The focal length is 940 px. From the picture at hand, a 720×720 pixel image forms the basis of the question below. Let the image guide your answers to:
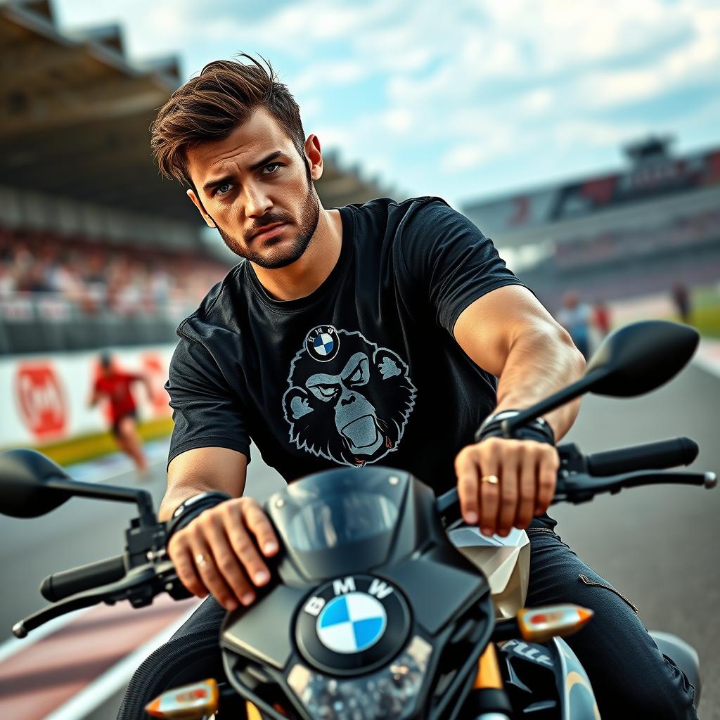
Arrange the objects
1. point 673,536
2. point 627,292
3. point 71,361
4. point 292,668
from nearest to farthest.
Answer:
point 292,668 → point 673,536 → point 71,361 → point 627,292

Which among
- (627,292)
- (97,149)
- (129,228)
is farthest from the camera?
(627,292)

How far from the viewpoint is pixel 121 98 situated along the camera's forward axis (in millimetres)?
22297

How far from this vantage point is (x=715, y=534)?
6.28 metres

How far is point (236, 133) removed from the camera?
8.04ft

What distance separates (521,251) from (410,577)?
64139 mm

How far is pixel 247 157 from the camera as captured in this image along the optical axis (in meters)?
2.46

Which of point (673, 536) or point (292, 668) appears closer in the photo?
point (292, 668)

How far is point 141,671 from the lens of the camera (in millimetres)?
2043

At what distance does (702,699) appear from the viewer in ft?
11.9

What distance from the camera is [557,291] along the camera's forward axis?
62.4 meters

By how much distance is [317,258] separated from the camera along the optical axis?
104 inches

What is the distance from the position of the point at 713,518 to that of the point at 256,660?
6051 millimetres

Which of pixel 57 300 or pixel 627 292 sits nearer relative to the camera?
pixel 57 300

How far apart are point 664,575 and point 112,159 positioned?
26.1 meters

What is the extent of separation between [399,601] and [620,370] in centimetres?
52

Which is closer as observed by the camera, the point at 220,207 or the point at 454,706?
the point at 454,706

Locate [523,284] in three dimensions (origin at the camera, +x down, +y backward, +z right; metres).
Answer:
(-0.19, -2.41, 0.42)

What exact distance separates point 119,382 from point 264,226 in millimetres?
11584

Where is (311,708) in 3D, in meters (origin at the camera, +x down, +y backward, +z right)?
(0.47, -1.28, -0.07)

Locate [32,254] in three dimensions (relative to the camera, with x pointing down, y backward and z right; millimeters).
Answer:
(-2400, -21422, -7422)

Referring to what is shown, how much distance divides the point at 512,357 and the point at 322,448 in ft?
2.07

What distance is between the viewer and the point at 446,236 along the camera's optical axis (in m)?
2.58
